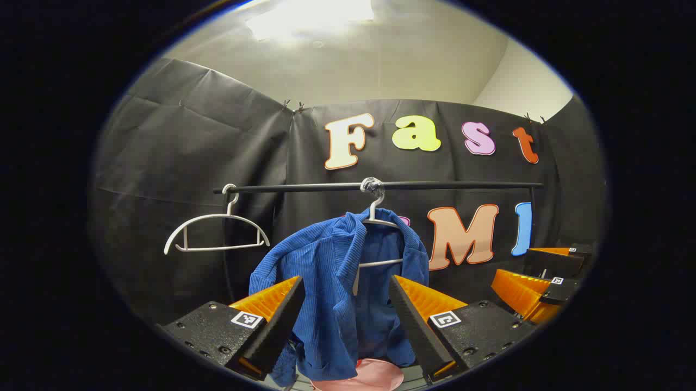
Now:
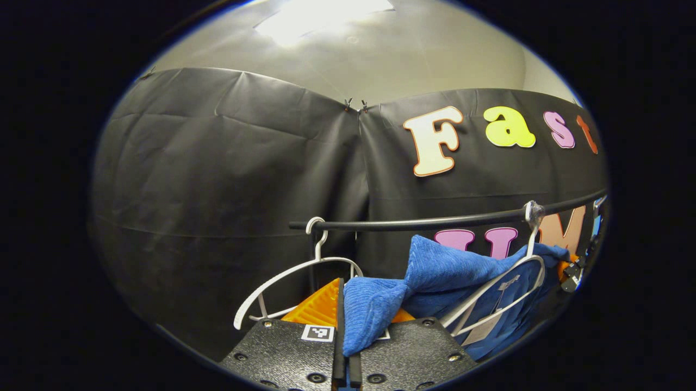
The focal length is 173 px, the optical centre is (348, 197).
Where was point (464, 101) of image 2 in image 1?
[384, 110]
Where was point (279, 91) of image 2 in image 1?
[230, 89]
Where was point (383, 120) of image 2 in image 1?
[311, 121]
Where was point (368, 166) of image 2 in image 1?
[289, 158]
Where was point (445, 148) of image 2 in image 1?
[352, 147]
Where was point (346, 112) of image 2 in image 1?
[281, 111]
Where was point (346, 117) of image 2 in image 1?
[280, 116]
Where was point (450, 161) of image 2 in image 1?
[354, 158]
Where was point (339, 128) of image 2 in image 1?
[271, 124]
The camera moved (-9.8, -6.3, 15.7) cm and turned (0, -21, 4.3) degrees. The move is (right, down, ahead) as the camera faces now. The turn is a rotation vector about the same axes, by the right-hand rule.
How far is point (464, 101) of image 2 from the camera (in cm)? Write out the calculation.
Same point in image 1: (384, 110)
Lens distortion: too large to triangulate
Depth ≈ 55.1 cm
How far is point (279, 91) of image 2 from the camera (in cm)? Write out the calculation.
Same point in image 1: (230, 89)
Lens distortion: too large to triangulate
Depth ≈ 56.0 cm
